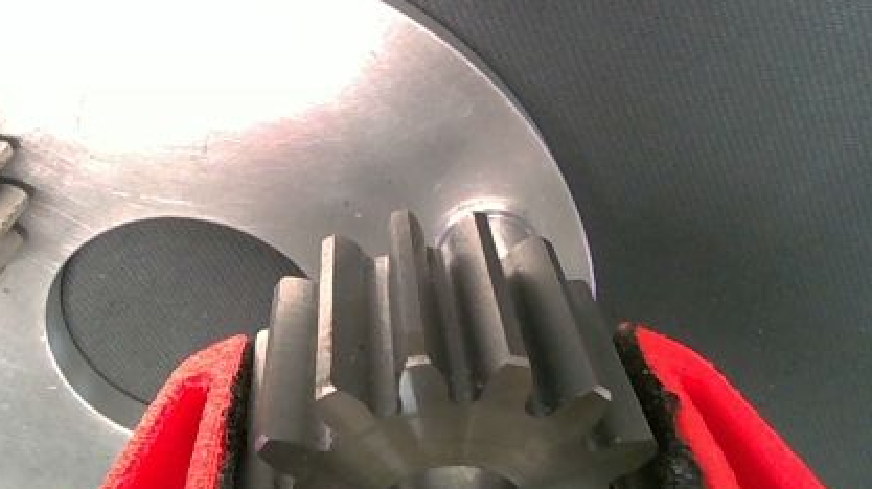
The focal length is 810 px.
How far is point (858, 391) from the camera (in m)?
0.150
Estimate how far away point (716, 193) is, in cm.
13.1
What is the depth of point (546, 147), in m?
0.125
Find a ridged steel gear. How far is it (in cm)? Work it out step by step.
Location: (452, 437)
Endpoints: (249, 430), (649, 430)
Size in the image = 649 - 249 = 400 px
Actual size ≈ 3.8 cm
Depth = focal length × actual size / size in the image = 810 × 3.8 / 400 = 7.7 cm
